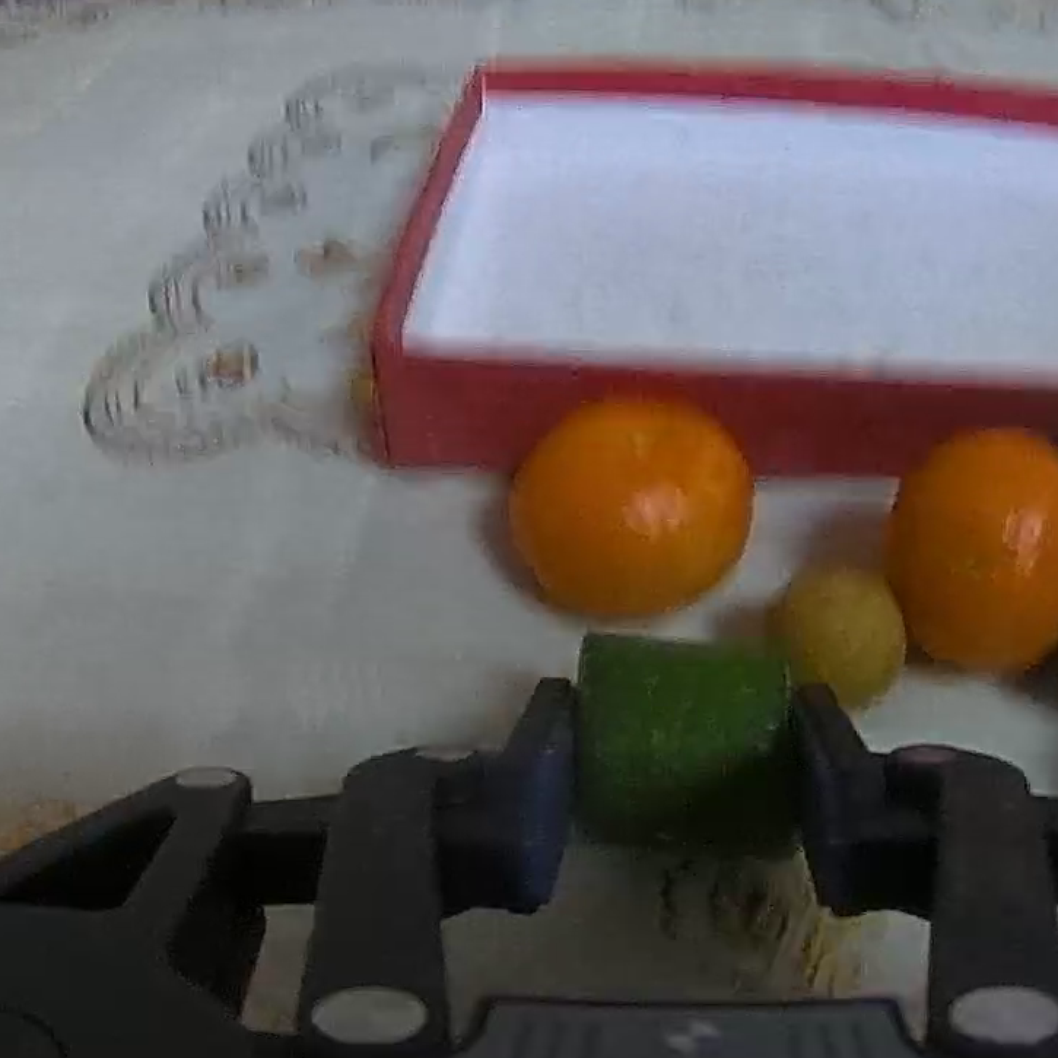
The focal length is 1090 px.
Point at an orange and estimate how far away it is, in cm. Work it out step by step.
Position in the image: (635, 493)
Edges: (510, 508), (750, 508)
Apparent size = 750 - 510 = 240 px
Real size ~ 4.5 cm
Distance from the camera = focal length * real size / apparent size = 1090 * 4.5 / 240 = 20.4 cm
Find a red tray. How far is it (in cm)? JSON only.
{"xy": [863, 269], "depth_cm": 32.5}
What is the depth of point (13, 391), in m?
0.26
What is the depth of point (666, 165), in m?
0.38
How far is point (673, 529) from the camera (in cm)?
19.6
